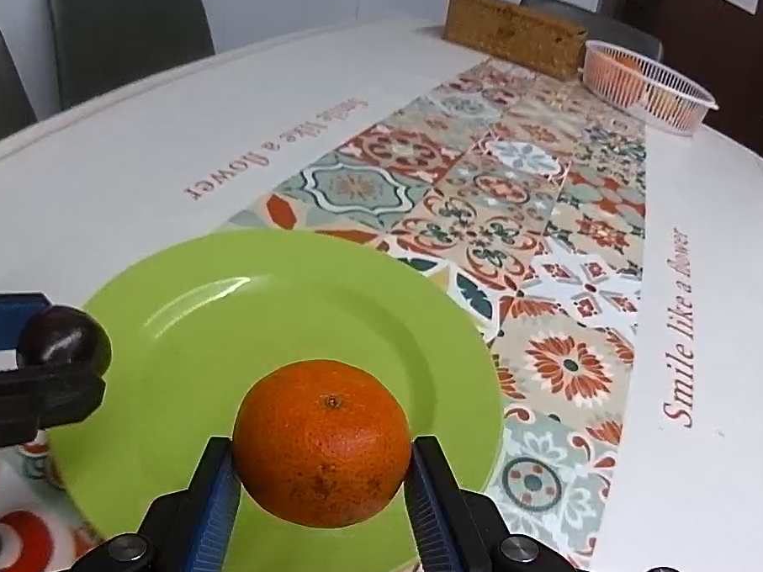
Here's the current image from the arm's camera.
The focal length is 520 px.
The width across the orange near (321,438) works out to 4 cm.
From where the picture was taken, the wicker box near (490,24) is about 79 cm away.
Measured from the camera, the green plate is 28 cm away.
